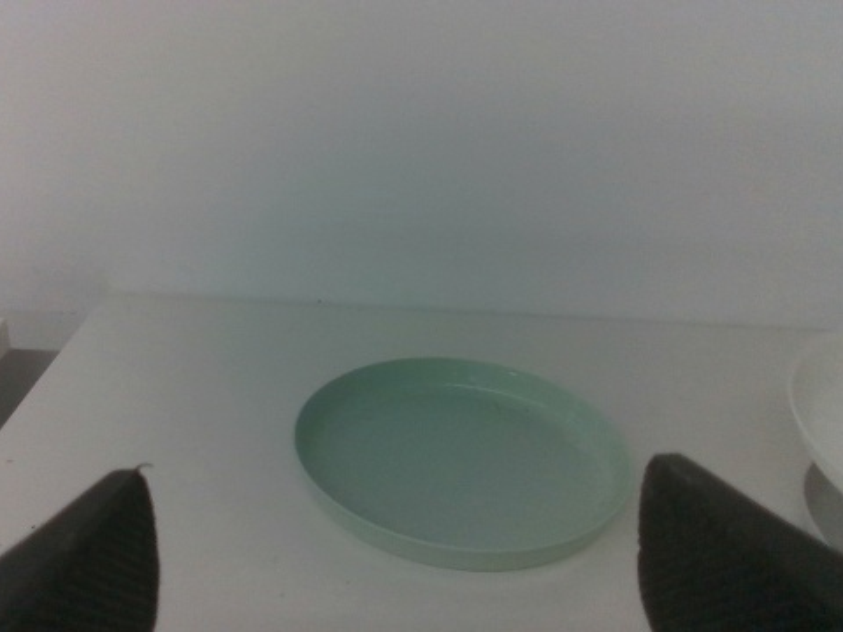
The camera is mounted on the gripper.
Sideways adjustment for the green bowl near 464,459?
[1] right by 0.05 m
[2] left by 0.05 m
[1]
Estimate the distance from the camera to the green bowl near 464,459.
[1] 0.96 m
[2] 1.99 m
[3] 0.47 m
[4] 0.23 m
[3]
